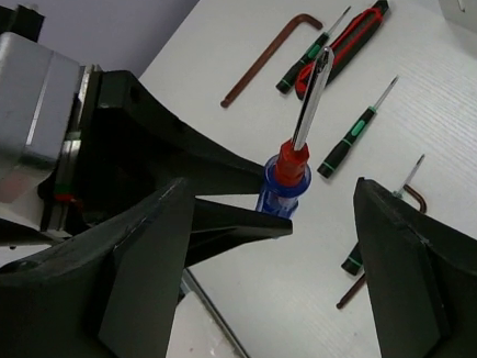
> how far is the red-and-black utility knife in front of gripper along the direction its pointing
35.9 centimeters.
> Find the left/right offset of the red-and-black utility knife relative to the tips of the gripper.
Right 10.6 centimeters.
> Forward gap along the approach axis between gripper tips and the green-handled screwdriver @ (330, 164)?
21.1 centimeters.
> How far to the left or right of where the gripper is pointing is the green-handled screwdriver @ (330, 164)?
Right 6.6 centimeters.
